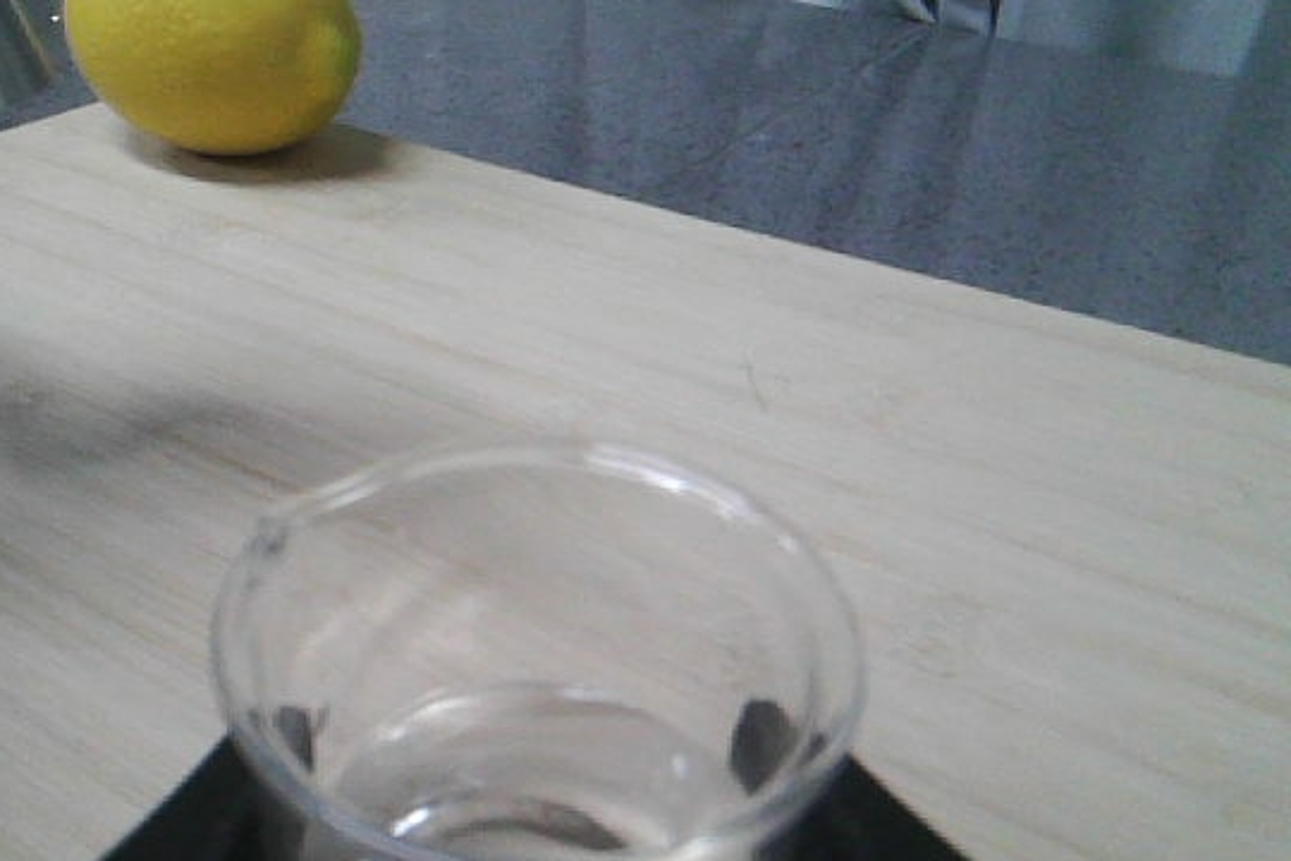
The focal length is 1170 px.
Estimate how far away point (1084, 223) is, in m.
0.366
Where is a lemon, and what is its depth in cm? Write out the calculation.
Position in the image: (216, 32)
Edge pixels: (68, 39), (359, 39)
Size in the image = 359 - 68 = 291 px
Physical size ≈ 7.9 cm
Distance from the camera = focal length * physical size / size in the image = 1170 * 7.9 / 291 = 31.8 cm
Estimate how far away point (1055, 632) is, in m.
0.179
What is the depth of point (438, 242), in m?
0.297
